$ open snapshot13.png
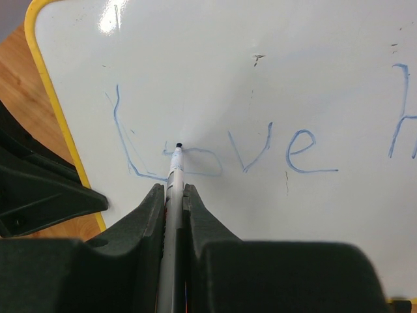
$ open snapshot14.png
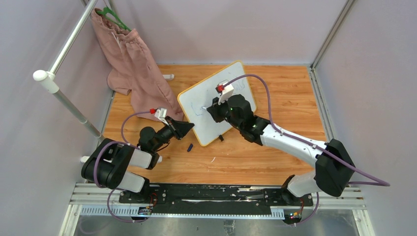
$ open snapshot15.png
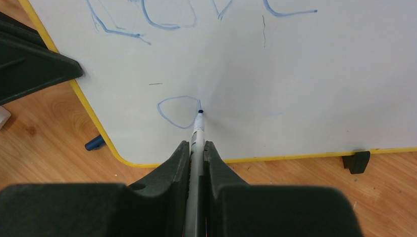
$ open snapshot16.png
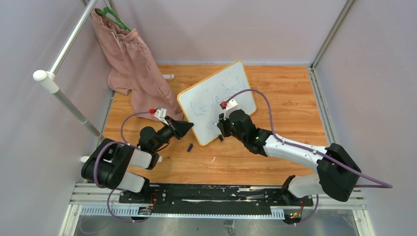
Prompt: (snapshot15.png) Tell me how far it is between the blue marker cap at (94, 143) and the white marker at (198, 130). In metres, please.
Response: They're about 0.182 m apart.

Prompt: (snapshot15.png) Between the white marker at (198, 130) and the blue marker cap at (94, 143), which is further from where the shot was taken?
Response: The blue marker cap.

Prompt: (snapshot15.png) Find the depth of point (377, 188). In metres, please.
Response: Estimated at 0.244 m.

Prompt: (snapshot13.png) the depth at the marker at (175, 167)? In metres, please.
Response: Roughly 0.168 m from the viewpoint.

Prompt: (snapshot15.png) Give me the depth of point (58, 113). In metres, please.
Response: 0.303 m.

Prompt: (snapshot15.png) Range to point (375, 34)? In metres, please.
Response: Point (375, 34) sits about 0.149 m away.

